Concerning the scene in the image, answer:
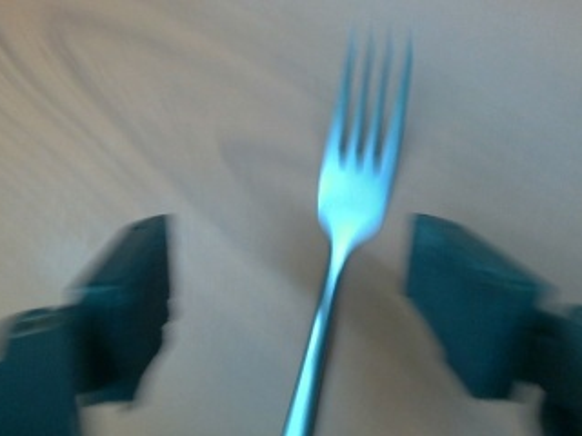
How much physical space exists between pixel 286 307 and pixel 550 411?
8.9 centimetres

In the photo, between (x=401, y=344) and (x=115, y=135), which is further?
(x=115, y=135)

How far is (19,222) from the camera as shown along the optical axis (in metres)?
0.167

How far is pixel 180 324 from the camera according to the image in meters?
0.151

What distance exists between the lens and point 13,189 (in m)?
0.169

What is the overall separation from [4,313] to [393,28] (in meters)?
0.199

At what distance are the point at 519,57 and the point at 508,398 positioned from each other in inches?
4.26

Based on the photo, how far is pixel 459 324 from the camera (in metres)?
0.079

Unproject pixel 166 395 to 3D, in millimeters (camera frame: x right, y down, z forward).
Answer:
(-49, 69, 150)

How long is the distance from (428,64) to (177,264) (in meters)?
0.116

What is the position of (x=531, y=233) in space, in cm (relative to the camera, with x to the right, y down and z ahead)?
(7.4, 0.5, 12.9)

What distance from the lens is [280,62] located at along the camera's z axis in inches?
5.84

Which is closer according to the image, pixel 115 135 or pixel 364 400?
pixel 364 400

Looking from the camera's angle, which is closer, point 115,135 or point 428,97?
point 428,97

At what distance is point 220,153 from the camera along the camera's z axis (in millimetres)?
151

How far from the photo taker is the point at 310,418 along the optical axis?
0.456ft

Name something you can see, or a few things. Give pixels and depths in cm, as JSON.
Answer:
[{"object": "tray", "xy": [53, 109], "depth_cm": 16.7}, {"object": "fork", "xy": [353, 191], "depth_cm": 14.1}]

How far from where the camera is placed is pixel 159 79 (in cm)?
15.8
